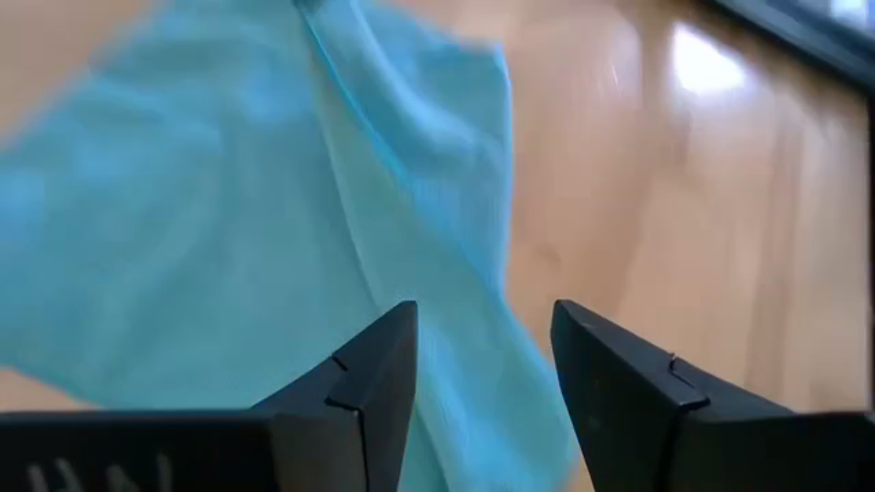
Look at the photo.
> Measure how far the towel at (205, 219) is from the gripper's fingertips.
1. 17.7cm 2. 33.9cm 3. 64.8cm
1.
